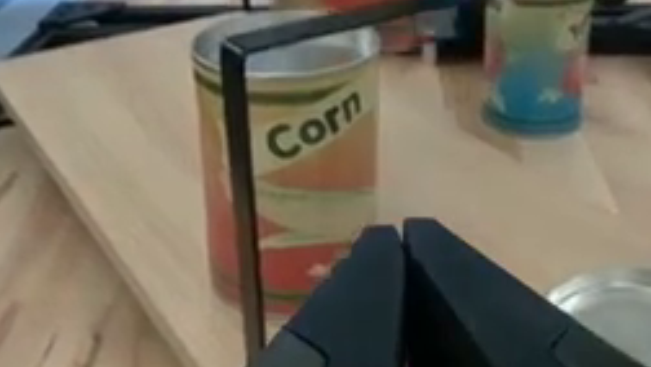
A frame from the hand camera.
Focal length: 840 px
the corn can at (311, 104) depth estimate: 277 millimeters
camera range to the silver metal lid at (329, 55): 293 millimeters
